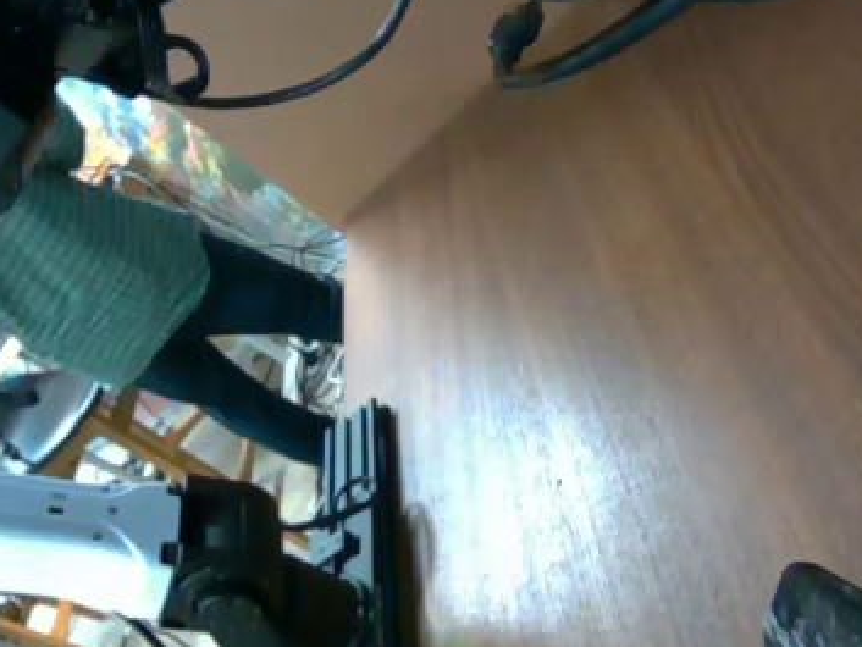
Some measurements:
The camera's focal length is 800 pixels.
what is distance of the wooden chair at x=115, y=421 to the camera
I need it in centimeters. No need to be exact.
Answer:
191 cm
